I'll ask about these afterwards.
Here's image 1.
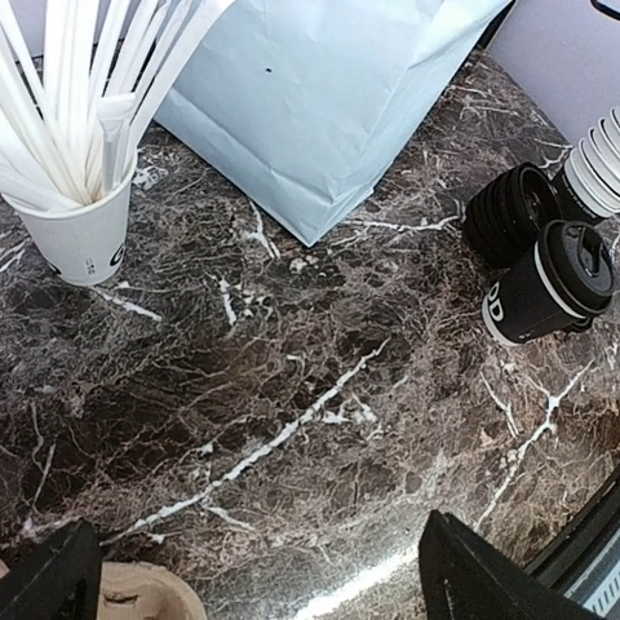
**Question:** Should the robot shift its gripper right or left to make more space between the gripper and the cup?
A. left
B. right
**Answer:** A

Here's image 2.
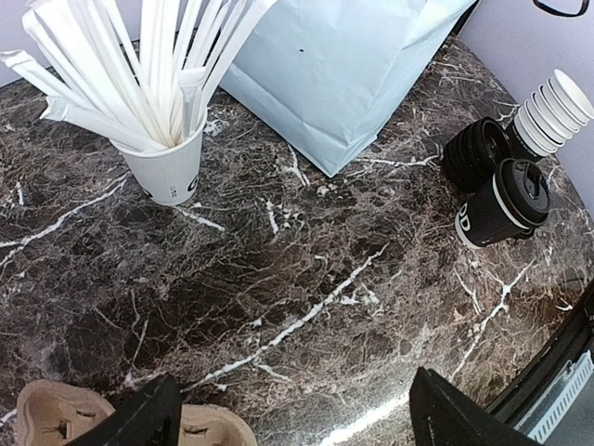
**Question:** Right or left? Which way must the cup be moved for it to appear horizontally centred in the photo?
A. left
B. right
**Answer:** A

